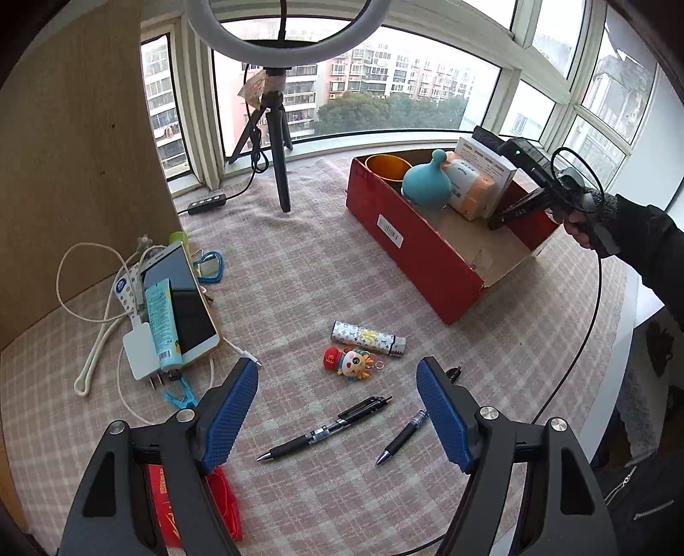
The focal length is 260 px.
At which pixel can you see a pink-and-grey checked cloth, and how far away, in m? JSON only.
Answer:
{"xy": [299, 265], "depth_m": 0.337}

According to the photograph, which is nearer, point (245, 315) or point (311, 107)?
point (245, 315)

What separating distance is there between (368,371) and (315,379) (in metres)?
0.056

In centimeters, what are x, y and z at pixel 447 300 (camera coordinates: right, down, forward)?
(12.8, 1.1, 28.8)

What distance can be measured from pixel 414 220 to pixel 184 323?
279mm

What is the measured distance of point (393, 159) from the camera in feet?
1.184

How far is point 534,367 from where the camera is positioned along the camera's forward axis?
10.98 inches

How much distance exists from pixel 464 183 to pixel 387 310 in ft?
0.904

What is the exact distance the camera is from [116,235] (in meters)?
0.271

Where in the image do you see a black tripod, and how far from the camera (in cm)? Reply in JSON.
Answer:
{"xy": [278, 141], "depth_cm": 33.4}

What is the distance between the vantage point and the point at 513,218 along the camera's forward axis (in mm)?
284

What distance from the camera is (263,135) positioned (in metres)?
0.450

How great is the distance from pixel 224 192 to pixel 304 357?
1.096ft

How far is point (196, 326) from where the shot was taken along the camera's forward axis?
0.797ft

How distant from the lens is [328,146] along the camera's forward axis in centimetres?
51.0

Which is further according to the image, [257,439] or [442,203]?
[442,203]

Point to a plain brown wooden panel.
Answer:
(85,171)

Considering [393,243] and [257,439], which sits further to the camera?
[393,243]

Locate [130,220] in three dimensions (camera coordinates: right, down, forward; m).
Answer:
(-0.290, -0.098, 0.273)

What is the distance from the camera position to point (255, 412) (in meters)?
0.232
